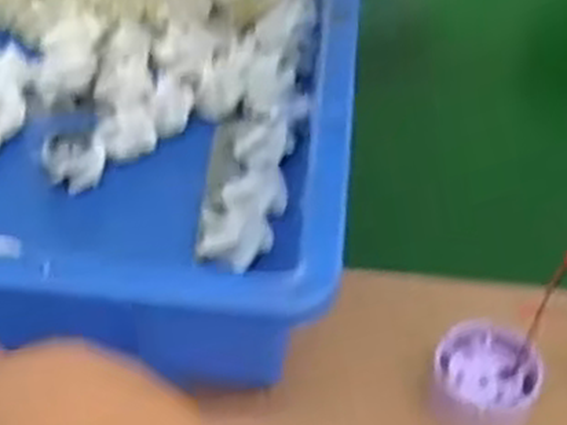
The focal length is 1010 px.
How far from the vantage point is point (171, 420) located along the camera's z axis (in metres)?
0.324

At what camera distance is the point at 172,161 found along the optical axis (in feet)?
1.756

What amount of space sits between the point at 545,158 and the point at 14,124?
84.9 centimetres

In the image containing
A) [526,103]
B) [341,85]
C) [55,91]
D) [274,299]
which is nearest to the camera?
[274,299]

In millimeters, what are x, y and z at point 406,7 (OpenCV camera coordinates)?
(120, -199, 990)

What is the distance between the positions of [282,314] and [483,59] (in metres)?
0.926

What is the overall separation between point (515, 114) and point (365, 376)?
0.859m

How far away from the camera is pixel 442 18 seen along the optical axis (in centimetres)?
123.6

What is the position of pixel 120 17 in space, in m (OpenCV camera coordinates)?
(-0.093, -0.112, 0.592)

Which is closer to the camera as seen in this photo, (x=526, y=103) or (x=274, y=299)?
(x=274, y=299)

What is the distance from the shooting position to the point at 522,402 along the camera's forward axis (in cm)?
41.7

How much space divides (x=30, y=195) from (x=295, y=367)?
0.552 ft

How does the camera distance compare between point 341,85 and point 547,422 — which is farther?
point 341,85

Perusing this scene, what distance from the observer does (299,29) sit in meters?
0.556

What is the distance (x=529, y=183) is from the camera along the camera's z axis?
1254mm

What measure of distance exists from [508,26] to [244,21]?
2.266 ft

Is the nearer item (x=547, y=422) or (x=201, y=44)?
(x=547, y=422)

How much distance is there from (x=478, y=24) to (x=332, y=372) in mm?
863

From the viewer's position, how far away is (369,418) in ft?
1.406

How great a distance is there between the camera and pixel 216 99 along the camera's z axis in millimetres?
552

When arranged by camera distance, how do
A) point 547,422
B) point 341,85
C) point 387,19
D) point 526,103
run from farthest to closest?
point 526,103 > point 387,19 > point 341,85 > point 547,422

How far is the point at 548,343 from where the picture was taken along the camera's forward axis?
43.3 cm

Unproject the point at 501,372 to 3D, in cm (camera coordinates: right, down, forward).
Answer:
(9.5, 7.0, 43.1)
